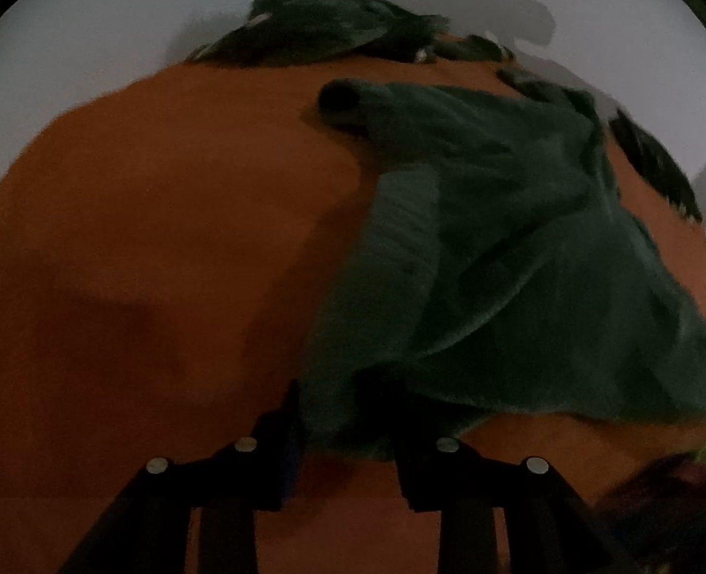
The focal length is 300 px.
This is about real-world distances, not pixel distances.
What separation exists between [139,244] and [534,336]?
261 mm

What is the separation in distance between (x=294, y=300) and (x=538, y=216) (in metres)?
0.184

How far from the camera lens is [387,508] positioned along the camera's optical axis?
0.379 ft

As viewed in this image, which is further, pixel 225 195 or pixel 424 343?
pixel 225 195

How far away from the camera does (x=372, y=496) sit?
0.388 ft

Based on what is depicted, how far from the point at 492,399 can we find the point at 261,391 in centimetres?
11.6

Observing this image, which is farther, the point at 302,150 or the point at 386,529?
the point at 302,150

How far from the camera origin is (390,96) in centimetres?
23.3

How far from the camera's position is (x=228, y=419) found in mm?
128

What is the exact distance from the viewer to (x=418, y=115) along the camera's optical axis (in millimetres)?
237

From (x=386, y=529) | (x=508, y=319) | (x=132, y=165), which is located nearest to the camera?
(x=386, y=529)

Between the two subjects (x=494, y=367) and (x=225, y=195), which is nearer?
(x=494, y=367)

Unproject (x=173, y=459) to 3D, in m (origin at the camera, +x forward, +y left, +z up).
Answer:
(0.112, 0.089, -0.084)

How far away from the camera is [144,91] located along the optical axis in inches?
12.36

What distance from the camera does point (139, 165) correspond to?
0.217 meters

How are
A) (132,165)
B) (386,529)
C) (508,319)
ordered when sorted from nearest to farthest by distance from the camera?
(386,529) < (508,319) < (132,165)

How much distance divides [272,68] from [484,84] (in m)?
0.380

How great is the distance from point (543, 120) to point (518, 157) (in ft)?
0.545

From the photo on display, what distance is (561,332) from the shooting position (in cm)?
15.4

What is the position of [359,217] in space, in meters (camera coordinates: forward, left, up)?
(0.205, -0.004, 0.048)

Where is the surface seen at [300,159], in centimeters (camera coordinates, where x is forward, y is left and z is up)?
(23.1, 4.3, 10.4)

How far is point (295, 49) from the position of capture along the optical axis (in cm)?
32.5

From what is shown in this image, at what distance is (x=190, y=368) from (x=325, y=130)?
23.4 cm
